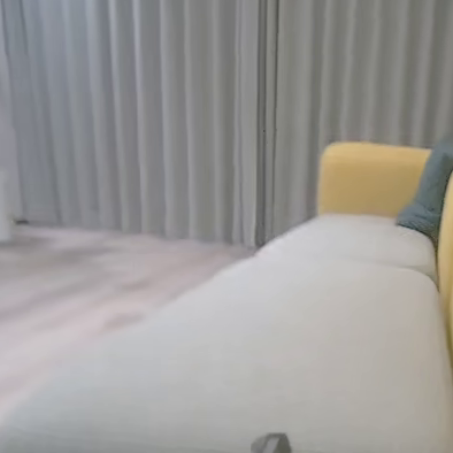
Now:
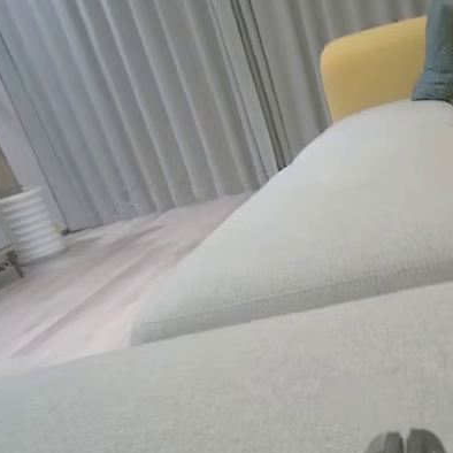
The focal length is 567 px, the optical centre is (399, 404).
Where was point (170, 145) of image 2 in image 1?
[157, 176]
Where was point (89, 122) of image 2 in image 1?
[82, 128]
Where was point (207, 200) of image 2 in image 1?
[176, 238]
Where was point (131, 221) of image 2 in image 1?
[92, 232]
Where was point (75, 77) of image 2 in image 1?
[83, 84]
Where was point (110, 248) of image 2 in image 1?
[58, 256]
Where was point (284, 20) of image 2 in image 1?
[303, 104]
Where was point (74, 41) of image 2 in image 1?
[94, 52]
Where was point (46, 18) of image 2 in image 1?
[74, 22]
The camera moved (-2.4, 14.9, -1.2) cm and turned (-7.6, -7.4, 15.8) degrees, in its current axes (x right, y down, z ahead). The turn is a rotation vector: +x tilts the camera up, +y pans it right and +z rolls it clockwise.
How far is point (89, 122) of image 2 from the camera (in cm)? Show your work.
In image 1: (82, 128)
Lens distortion: too large to triangulate
Depth ≈ 354.7 cm
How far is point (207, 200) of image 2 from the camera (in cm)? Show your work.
In image 1: (176, 238)
Lens distortion: small
Without the rotation = (176, 238) rotated by (7.6, 7.4, -15.8) degrees = (203, 222)
Parallax in y = 222 - 200 = 22 px
Pixels from centre = 222 - 404 = -182 px
Depth = (focal length × move down - pixels from centre × move ahead) / parallax = (567 × 14.9 - (-182) × (-1.2)) / 22 = (8448.3 - 218.4) / 22 = 8229.9 / 22 = 374.1 cm
